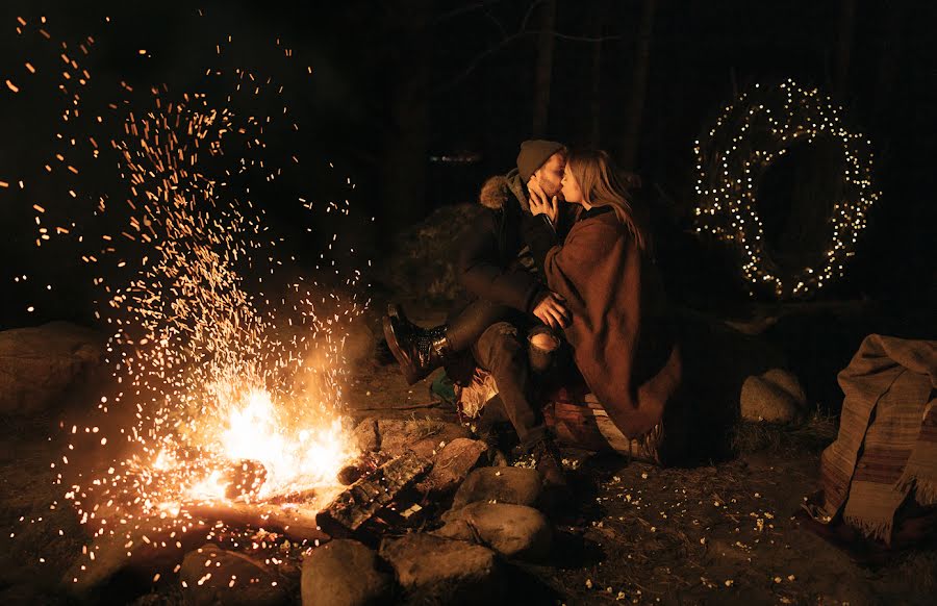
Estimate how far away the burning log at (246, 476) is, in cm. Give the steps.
Edges: (228, 479), (265, 479)
Physical span: about 21.3 cm
Apparent span = 265 - 228 = 37 px
Focal length: about 730 px
Depth = focal length * physical span / apparent span = 730 * 21.3 / 37 = 420.2 cm
